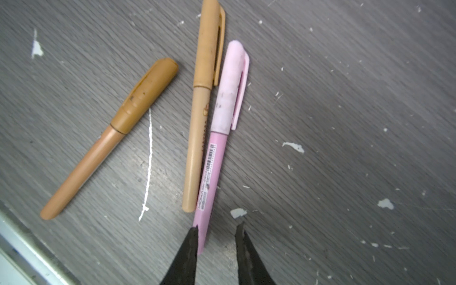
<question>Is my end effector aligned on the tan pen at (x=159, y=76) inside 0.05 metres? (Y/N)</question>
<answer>N</answer>
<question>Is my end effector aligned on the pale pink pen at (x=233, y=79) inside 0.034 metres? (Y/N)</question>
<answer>N</answer>
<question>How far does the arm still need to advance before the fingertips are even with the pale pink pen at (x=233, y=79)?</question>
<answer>5.1 centimetres</answer>
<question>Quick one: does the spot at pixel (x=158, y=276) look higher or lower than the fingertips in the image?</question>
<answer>lower</answer>
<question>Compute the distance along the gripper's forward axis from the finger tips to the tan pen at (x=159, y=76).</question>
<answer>5.4 centimetres</answer>
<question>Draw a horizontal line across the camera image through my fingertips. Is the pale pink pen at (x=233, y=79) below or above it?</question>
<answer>above</answer>
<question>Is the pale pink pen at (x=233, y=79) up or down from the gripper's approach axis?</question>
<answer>up</answer>
